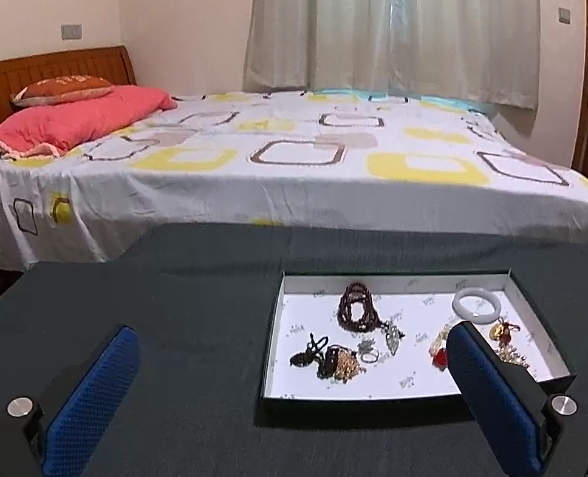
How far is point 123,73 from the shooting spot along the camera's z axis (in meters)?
2.024

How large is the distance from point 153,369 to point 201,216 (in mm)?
433

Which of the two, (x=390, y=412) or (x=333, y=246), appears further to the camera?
(x=333, y=246)

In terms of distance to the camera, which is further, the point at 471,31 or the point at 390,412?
the point at 471,31

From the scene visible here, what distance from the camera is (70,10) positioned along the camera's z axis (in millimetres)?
1492

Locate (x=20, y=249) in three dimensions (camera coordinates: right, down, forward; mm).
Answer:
(-807, 41, 893)

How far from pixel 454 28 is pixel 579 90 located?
942 millimetres

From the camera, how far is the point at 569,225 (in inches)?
24.86

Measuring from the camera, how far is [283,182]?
2.403 feet

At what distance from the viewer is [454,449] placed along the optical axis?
0.919 feet

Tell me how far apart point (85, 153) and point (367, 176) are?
83.5 cm

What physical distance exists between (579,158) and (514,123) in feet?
1.769

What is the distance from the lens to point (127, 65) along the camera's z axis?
6.705 feet

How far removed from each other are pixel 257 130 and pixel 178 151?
0.957 feet

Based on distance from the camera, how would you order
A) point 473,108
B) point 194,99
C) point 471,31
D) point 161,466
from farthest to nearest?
point 194,99
point 473,108
point 471,31
point 161,466

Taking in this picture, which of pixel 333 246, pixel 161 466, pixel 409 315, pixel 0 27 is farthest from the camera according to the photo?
pixel 0 27

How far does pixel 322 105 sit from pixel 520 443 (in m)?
1.663

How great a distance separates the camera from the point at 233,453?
292mm

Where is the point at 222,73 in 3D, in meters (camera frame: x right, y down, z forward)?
(-0.427, -0.971, 2.035)

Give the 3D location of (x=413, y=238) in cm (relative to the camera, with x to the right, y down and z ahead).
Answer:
(21.8, 0.0, 65.8)

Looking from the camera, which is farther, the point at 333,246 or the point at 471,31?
the point at 471,31

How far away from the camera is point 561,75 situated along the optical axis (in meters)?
1.646

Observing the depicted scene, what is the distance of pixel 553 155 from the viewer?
74.41 inches
